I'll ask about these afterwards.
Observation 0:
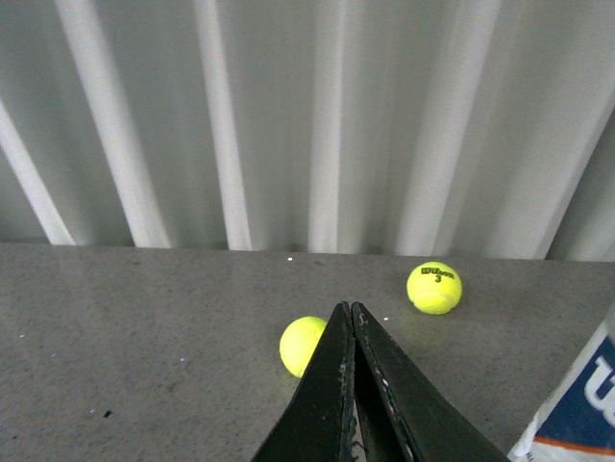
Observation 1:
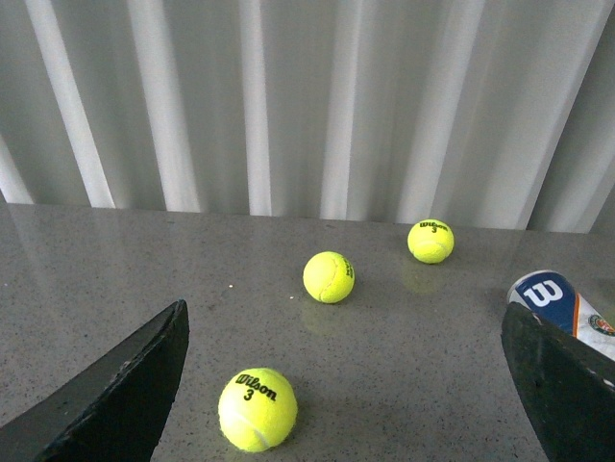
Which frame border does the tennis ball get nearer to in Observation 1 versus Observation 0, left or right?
Left
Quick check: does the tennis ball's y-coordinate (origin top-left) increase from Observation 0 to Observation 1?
Yes
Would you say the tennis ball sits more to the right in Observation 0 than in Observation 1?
Yes
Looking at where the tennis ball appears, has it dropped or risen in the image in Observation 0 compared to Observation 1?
Risen
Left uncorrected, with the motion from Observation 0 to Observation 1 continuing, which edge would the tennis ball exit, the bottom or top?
Bottom
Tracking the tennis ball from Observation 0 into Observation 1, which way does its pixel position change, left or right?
Left
